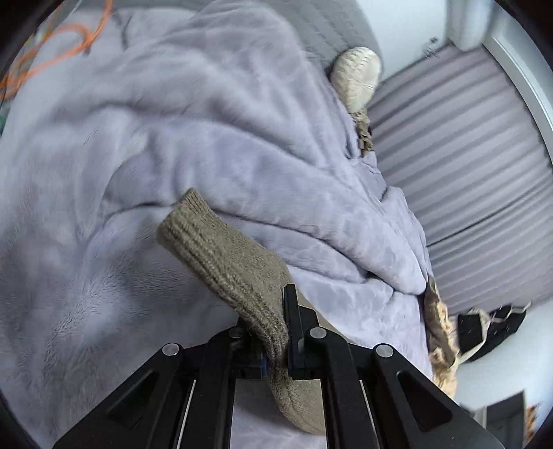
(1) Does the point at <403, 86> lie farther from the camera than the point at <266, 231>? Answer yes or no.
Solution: Yes
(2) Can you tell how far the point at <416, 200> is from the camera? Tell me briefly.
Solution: About 150.7 cm.
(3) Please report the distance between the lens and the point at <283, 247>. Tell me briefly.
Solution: Roughly 19.9 cm from the viewpoint.
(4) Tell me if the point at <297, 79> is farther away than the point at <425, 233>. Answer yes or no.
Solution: No
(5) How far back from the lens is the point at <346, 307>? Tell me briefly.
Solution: 25.2 cm.
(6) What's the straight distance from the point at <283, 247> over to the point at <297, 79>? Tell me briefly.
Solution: approx 25.7 cm
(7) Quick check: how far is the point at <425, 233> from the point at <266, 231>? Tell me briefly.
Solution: 185.8 cm
